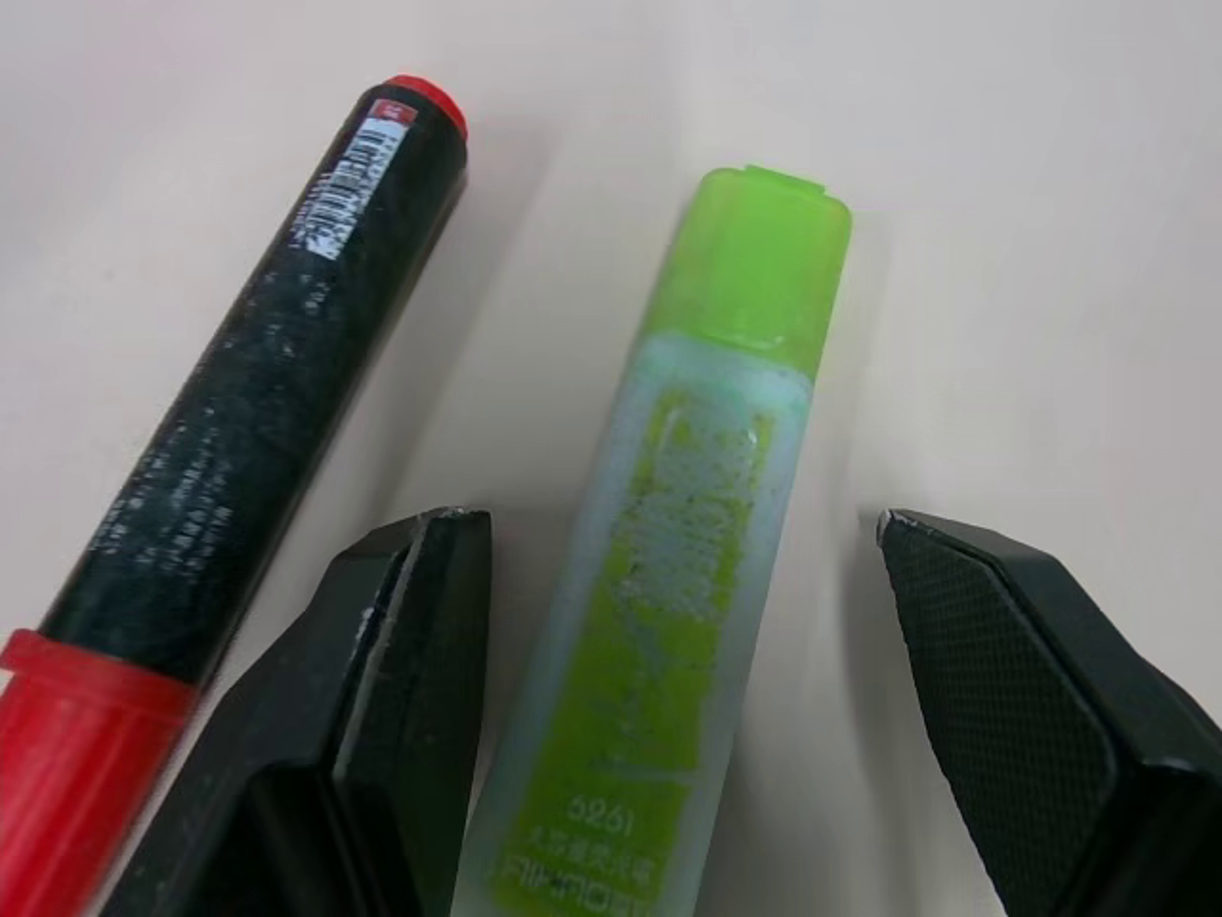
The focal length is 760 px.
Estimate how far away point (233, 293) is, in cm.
11.6
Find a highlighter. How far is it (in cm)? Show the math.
Location: (678, 574)
Opposite edges: (573, 534), (768, 580)
Apparent size = sqrt((768 - 573)^2 + (580 - 534)^2) = 200 px
Physical size ≈ 2.5 cm
Distance = focal length * physical size / apparent size = 760 * 2.5 / 200 = 9.5 cm
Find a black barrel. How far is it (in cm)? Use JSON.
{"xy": [249, 432], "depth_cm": 9.2}
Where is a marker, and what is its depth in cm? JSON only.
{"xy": [230, 476], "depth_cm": 9.0}
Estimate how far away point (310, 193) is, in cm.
10.4
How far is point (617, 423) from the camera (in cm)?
10.1
